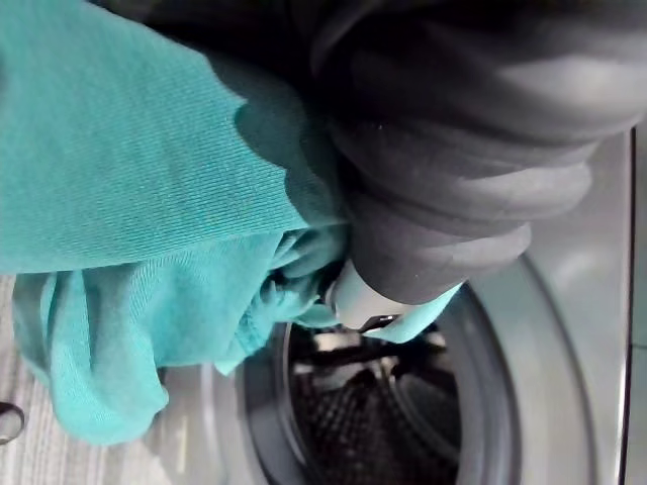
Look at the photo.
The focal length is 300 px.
* **distance from camera to the teal cloth located at (131, 201):** 6.5 centimetres
* **range to pixel (222, 124):** 6.4 centimetres
* **depth of pixel (12, 259):** 6.6 centimetres
* **distance from camera to pixel (557, 278):** 15.5 centimetres
